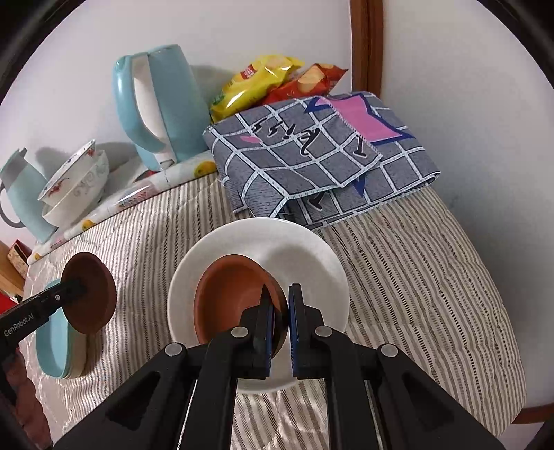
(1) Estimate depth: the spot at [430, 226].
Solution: about 21.0 centimetres
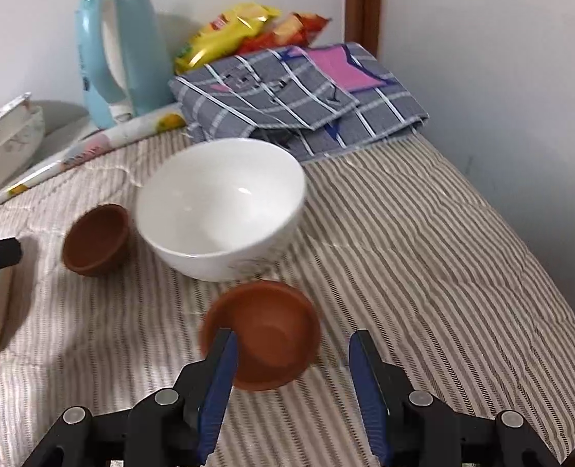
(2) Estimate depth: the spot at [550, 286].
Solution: about 22.0 centimetres
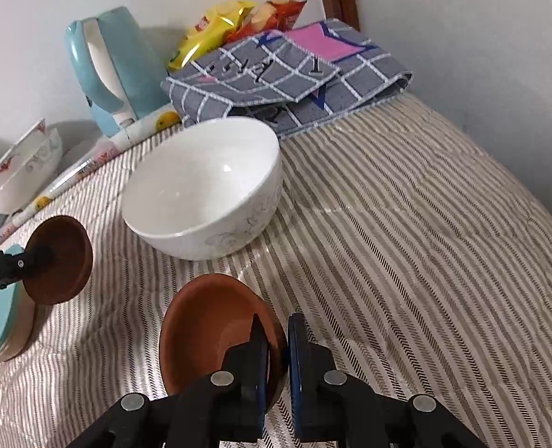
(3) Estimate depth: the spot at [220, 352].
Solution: about 12.6 centimetres
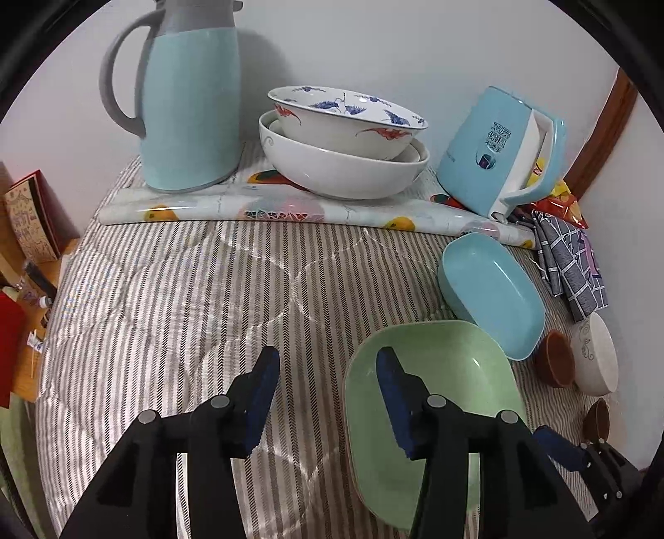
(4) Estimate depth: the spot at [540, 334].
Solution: about 20.1 centimetres
